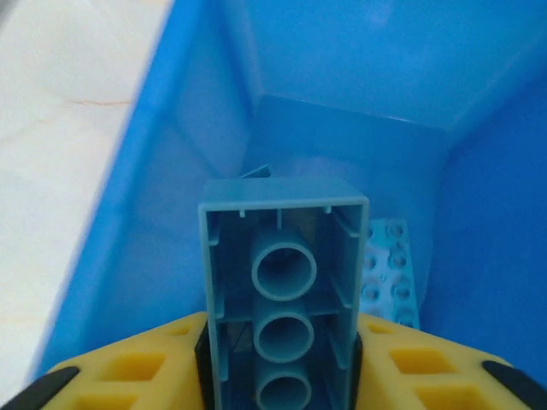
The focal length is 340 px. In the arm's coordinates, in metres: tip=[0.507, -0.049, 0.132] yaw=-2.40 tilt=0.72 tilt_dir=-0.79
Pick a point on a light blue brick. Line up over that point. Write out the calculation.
Light blue brick: pixel (282, 282)
Where the gripper would land: (279, 329)
Error right in the picture ≈ 0.002 m
Error up in the picture ≈ 0.012 m
Picture right, in the arm's axes = (cos(yaw), sin(yaw)) = (cos(-2.40), sin(-2.40)) = (-0.737, -0.675)
Picture up, in the arm's axes = (-sin(yaw), cos(yaw)) = (0.675, -0.737)
Move = error right * picture right + error up * picture up = 0.002 * (-0.737, -0.675) + 0.012 * (0.675, -0.737) = (0.007, -0.010) m
Target = tip + move = (0.507, -0.049) + (0.007, -0.010) = (0.514, -0.059) m
Distance to move = sqrt(0.007^2 + (-0.010)^2) = 0.012 m
Lined up to begin with (within 0.02 m)? 0.012 < 0.02, so yes
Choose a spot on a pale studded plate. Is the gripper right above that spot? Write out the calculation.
Pale studded plate: pixel (389, 274)
Where the gripper would land: (279, 329)
Error right in the picture ≈ 0.056 m
Error up in the picture ≈ 0.019 m
Picture right, in the arm's axes = (cos(yaw), sin(yaw)) = (cos(-2.40), sin(-2.40)) = (-0.737, -0.675)
Picture up, in the arm's axes = (-sin(yaw), cos(yaw)) = (0.675, -0.737)
Move = error right * picture right + error up * picture up = 0.056 * (-0.737, -0.675) + 0.019 * (0.675, -0.737) = (-0.028, -0.052) m
Target = tip + move = (0.507, -0.049) + (-0.028, -0.052) = (0.479, -0.101) m
Distance to move = sqrt((-0.028)^2 + (-0.052)^2) = 0.059 m
Lined up (within 0.02 m)? 0.059 >= 0.02, so no
